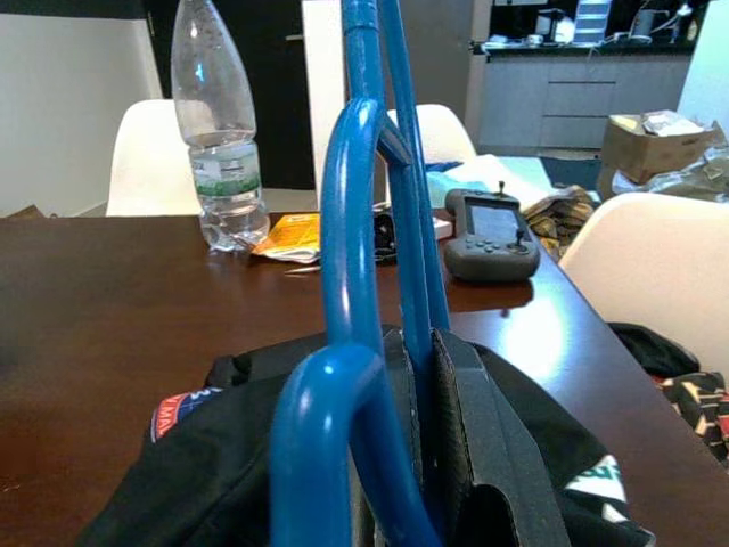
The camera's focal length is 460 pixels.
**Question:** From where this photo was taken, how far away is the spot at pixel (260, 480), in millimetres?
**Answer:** 202 millimetres.

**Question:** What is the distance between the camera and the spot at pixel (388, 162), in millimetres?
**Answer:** 104 millimetres.

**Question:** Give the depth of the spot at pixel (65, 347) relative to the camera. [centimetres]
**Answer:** 39.8 centimetres.

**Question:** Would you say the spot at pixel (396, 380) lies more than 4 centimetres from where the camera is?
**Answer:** Yep.

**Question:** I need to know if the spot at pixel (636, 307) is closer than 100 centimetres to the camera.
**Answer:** Yep.

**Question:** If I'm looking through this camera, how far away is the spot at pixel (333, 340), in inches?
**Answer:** 2.4 inches.

